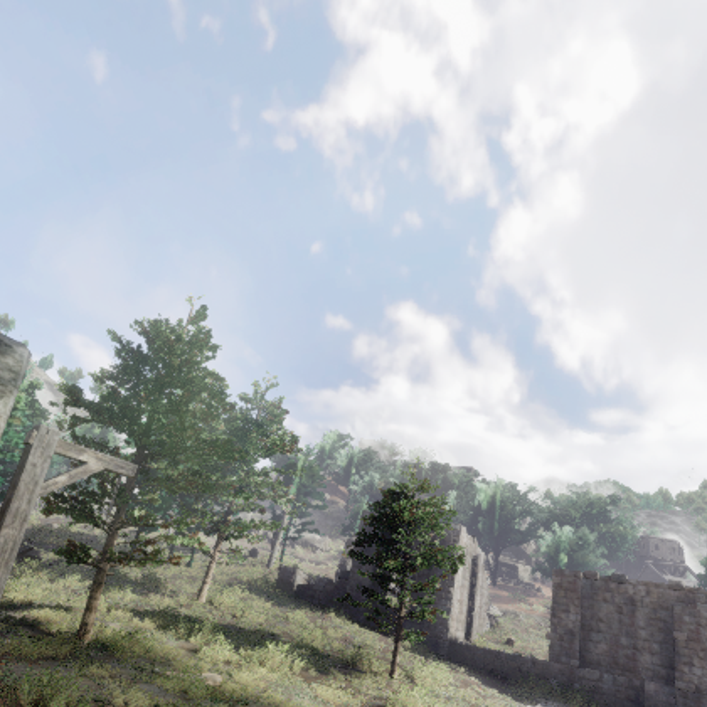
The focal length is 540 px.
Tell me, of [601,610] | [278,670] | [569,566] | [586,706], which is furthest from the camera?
[569,566]

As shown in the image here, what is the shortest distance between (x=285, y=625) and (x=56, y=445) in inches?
776

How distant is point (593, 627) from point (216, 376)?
21329 mm

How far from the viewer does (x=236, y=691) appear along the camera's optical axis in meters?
12.9

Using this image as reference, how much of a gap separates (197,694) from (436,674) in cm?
1119

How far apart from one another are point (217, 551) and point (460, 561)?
38.9ft

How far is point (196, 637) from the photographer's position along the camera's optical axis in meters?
17.3

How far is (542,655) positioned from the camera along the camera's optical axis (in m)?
31.8

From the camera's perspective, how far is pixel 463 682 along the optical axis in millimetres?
21499

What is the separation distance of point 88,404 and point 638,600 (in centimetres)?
2520

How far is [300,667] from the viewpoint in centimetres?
1652

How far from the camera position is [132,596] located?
21.5 meters

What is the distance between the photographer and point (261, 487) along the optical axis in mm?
26038

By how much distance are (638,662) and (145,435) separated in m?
23.5

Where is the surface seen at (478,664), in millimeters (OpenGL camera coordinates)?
(6198, -15657, -25844)

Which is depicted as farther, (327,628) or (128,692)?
(327,628)

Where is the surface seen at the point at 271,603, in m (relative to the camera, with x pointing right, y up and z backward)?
(-4.43, -13.56, -27.39)

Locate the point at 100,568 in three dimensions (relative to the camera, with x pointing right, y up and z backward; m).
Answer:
(-7.57, -6.47, -15.00)

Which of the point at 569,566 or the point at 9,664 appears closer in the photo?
the point at 9,664

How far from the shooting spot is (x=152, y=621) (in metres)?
17.9

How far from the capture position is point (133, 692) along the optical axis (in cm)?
1030

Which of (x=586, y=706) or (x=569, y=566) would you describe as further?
(x=569, y=566)

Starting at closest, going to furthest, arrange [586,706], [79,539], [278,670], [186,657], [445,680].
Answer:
[186,657], [278,670], [445,680], [586,706], [79,539]
